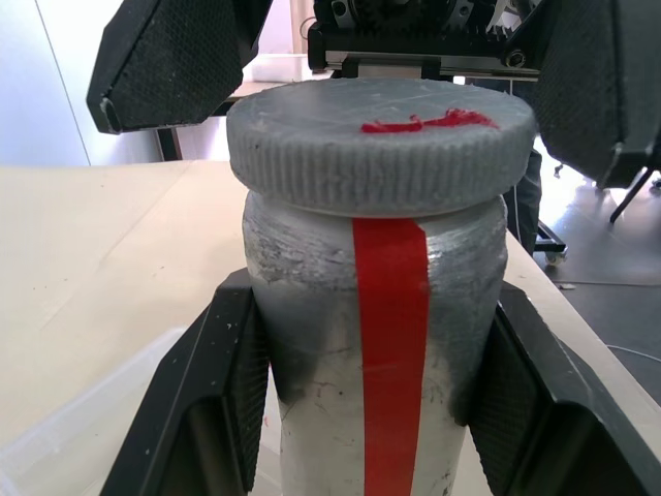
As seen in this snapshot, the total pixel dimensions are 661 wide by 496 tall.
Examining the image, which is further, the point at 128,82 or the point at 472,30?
the point at 472,30

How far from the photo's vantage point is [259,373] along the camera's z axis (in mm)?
75

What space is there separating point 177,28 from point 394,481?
90 mm

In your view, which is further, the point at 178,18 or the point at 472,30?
the point at 472,30

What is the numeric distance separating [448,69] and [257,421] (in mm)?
108

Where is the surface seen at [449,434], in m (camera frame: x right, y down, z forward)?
(0.022, 0.034, 0.075)

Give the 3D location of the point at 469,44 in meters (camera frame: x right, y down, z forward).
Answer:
(0.040, -0.058, 0.115)

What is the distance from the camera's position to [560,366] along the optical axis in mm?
60

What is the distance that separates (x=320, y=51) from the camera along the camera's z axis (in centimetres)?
12.2

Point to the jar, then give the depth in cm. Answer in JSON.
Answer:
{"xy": [377, 341], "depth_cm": 6.1}

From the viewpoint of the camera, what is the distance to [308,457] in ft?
0.26

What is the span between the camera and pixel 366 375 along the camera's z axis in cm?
6.4

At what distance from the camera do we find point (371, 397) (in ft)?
0.22

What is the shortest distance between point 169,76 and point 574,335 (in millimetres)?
254

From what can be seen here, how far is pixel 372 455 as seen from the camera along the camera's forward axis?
0.07 m

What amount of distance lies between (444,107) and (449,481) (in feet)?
0.25

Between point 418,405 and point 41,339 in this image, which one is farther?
point 41,339

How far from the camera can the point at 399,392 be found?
0.07m
